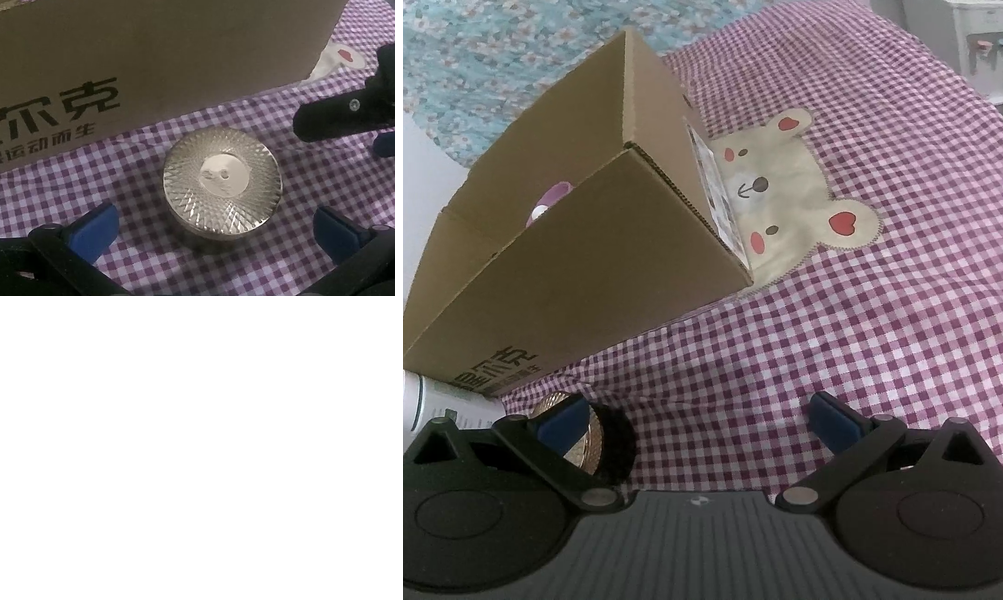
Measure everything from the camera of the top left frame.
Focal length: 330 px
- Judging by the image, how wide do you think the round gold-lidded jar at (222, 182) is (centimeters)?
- Approx. 5.3 cm
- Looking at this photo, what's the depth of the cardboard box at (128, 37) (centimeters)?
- Approx. 13.9 cm
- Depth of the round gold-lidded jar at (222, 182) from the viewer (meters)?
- Approx. 0.144 m
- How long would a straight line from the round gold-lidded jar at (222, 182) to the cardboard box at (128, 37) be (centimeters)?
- Approx. 7.8 cm
